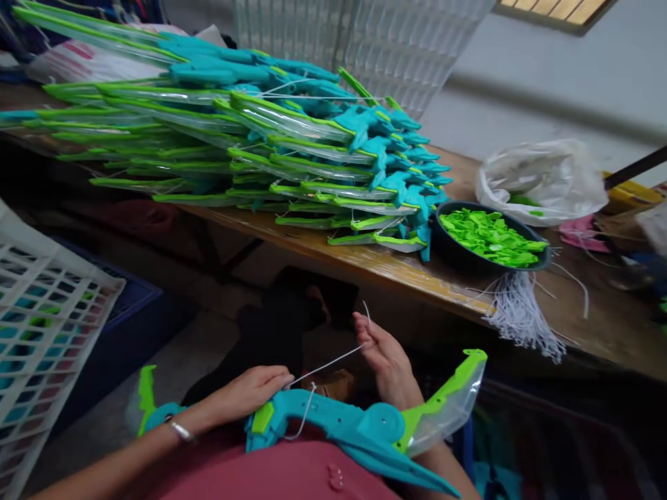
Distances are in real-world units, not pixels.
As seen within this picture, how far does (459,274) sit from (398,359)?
313mm

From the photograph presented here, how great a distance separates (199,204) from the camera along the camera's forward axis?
0.445 m

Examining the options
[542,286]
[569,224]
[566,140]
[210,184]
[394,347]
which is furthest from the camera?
[569,224]

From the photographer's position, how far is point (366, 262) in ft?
1.649

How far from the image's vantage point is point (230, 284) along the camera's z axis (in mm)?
1066

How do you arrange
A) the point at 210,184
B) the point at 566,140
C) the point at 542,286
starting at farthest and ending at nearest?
the point at 566,140 → the point at 542,286 → the point at 210,184

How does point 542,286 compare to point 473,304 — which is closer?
point 473,304

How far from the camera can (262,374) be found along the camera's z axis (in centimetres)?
32.5

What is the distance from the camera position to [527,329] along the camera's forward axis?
0.464 meters

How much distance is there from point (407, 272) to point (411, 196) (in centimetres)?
22.4

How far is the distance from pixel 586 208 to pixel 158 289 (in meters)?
1.327

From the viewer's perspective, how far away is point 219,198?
44.4cm

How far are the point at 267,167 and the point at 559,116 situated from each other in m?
2.214

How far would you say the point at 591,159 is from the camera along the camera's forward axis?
0.647 m

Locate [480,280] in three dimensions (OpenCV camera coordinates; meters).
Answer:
(0.361, 0.098, 0.563)

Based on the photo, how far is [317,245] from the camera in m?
0.494

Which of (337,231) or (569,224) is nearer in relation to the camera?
(337,231)

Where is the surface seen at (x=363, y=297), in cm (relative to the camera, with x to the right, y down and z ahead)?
(15.8, 34.0, 120.5)

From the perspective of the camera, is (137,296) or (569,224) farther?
(569,224)

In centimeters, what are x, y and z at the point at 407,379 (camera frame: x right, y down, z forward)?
(11.9, 27.6, 36.1)

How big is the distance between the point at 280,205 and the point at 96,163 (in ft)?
1.582

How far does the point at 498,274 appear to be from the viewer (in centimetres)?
59.0

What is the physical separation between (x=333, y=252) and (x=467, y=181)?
84.0 centimetres
